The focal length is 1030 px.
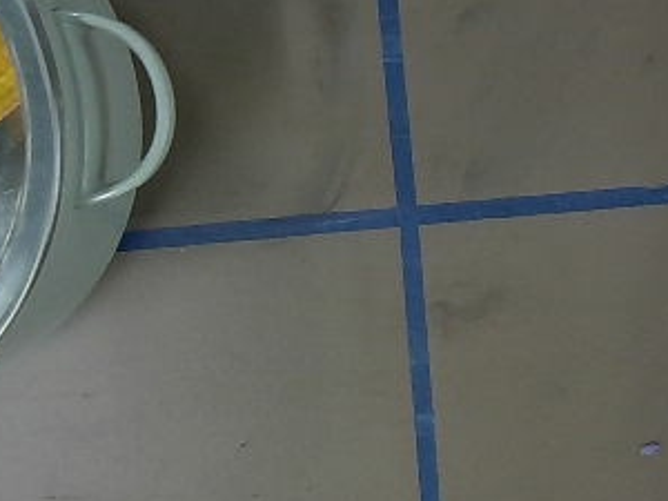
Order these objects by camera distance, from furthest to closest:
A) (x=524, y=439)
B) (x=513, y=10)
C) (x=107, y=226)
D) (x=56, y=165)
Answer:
(x=524, y=439) > (x=513, y=10) > (x=107, y=226) > (x=56, y=165)

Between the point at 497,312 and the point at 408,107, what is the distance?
112 mm

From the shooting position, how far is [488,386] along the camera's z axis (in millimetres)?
521

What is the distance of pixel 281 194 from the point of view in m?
0.511

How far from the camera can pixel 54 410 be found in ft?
1.749

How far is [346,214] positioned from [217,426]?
127 millimetres

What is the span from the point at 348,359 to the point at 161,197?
0.404 ft

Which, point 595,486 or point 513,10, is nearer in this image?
point 513,10

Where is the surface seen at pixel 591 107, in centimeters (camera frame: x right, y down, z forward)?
(12.6, -7.0, 49.7)

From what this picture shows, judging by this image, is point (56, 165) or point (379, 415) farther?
point (379, 415)

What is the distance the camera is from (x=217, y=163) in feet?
1.671

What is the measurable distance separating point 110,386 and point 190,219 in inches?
3.73

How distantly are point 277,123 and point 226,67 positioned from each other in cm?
3.6

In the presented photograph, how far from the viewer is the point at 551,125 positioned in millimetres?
499

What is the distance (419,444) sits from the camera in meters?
0.528

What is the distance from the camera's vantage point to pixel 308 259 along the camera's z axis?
0.515 meters

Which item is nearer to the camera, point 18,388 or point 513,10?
point 513,10

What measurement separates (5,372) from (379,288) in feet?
0.631

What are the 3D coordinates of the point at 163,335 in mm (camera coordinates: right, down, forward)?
(-85, 42, 524)

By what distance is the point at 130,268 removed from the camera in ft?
1.704

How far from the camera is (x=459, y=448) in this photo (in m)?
0.527

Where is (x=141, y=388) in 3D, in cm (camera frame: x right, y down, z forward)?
(-9.7, 6.9, 52.9)

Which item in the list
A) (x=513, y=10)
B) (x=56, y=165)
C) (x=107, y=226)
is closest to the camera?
(x=56, y=165)
